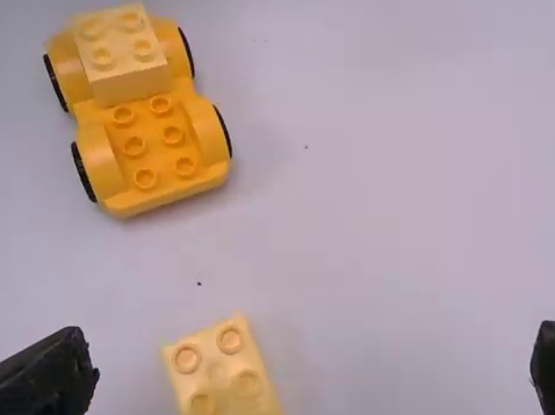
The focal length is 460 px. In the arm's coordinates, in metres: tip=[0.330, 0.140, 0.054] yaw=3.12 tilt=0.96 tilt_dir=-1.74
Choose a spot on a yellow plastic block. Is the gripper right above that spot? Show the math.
Yellow plastic block: at (226, 393)
Spot straight below the gripper: (271, 381)
Error right in the picture ≈ -0.014 m
Error up in the picture ≈ -0.004 m
Picture right, in the arm's axes = (cos(yaw), sin(yaw)) = (cos(3.12), sin(3.12)) = (-1.000, 0.022)
Picture up, in the arm's axes = (-sin(yaw), cos(yaw)) = (-0.022, -1.000)
Move = error right * picture right + error up * picture up = -0.014 * (-1.000, 0.022) + (-0.004) * (-0.022, -1.000) = (0.014, 0.004) m
Goal = tip + move = (0.330, 0.140) + (0.014, 0.004) = (0.344, 0.144) m
Distance to move = sqrt(0.014^2 + 0.004^2) = 0.015 m
Lined up (within 0.02 m)? 0.015 < 0.02, so yes
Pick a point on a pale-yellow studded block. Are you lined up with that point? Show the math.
Pale-yellow studded block: at (125, 65)
Spot straight below the gripper: (271, 381)
Error right in the picture ≈ -0.064 m
Error up in the picture ≈ 0.114 m
Picture right, in the arm's axes = (cos(yaw), sin(yaw)) = (cos(3.12), sin(3.12)) = (-1.000, 0.022)
Picture up, in the arm's axes = (-sin(yaw), cos(yaw)) = (-0.022, -1.000)
Move = error right * picture right + error up * picture up = -0.064 * (-1.000, 0.022) + 0.114 * (-0.022, -1.000) = (0.061, -0.115) m
Goal = tip + move = (0.330, 0.140) + (0.061, -0.115) = (0.391, 0.025) m
Distance to move = sqrt(0.061^2 + (-0.115)^2) = 0.130 m
Lined up (within 0.02 m)? 0.130 >= 0.02, so no
